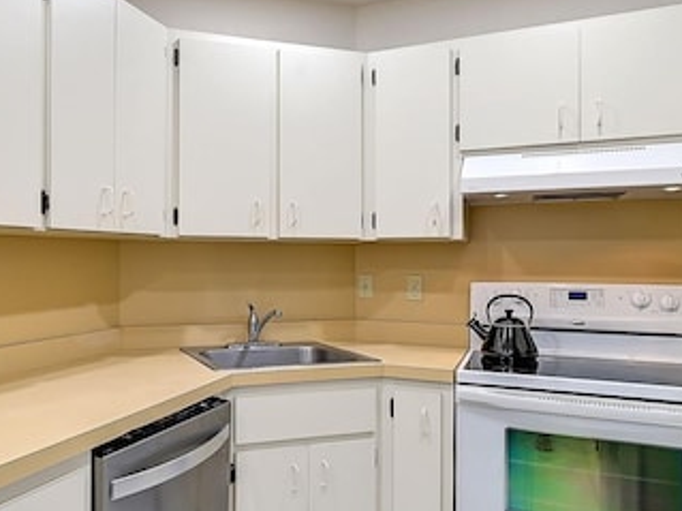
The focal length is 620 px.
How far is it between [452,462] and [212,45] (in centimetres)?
175

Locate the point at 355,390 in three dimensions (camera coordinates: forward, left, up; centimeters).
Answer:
(229, -4, -48)

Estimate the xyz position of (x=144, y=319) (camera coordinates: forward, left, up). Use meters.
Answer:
(2.56, 0.85, -0.28)

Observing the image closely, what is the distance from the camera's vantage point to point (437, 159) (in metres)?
2.61

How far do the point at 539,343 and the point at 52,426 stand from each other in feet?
6.56

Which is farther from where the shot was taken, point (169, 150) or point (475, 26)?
point (475, 26)

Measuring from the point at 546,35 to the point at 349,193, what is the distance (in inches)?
36.3

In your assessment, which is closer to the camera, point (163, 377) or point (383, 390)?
point (163, 377)

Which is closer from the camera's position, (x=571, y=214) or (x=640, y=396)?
(x=640, y=396)

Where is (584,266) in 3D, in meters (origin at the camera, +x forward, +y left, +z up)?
(2.76, -0.94, -0.04)

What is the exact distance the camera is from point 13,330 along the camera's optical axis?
1.91 metres

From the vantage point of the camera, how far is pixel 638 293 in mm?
2632

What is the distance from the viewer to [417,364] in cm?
235

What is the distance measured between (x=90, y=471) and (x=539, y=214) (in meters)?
2.11

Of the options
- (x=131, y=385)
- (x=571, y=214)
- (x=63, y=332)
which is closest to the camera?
(x=131, y=385)

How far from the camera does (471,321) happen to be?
2.68 m

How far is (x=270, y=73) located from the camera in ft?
8.11

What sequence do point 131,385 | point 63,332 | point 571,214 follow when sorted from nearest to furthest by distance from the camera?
point 131,385, point 63,332, point 571,214

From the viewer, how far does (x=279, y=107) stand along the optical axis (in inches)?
98.4

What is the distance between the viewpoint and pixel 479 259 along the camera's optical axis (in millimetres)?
2873

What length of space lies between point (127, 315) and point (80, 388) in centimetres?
81

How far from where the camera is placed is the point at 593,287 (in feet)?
8.81

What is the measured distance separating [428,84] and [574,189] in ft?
2.22
